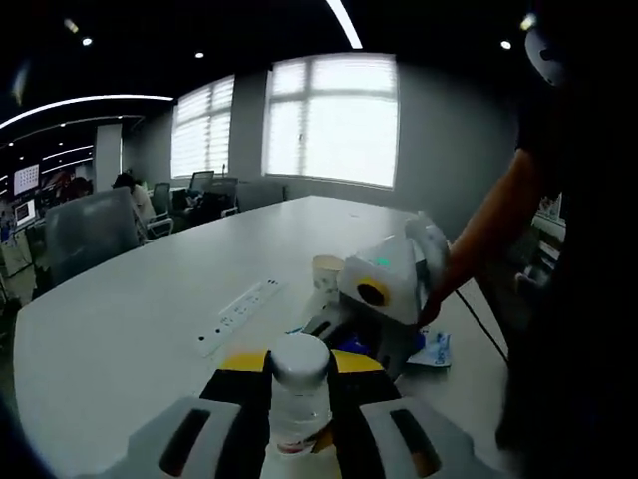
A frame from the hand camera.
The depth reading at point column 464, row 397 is 19.2 centimetres.
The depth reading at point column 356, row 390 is 6.9 centimetres.
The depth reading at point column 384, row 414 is 5.1 centimetres.
